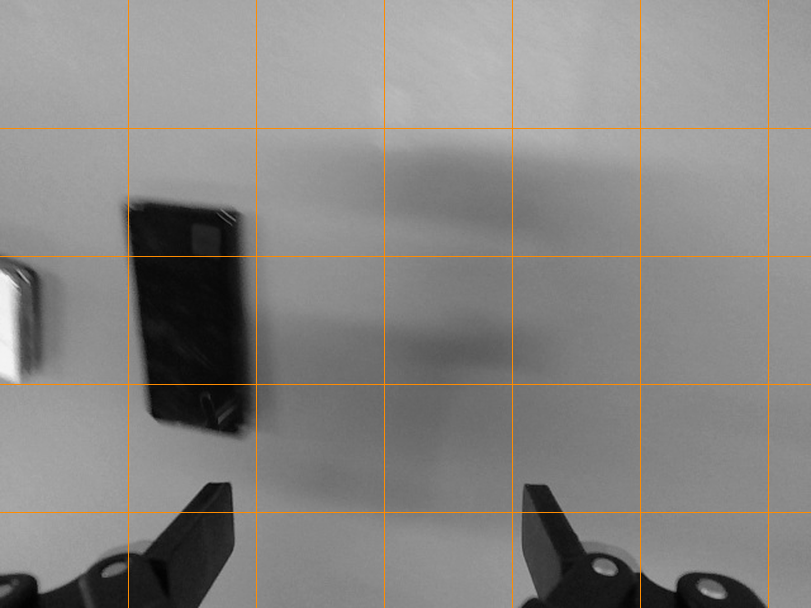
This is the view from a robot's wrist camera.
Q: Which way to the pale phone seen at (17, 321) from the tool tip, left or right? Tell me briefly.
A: Looks like left.
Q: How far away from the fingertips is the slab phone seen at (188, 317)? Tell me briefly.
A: Estimated at 216 millimeters.
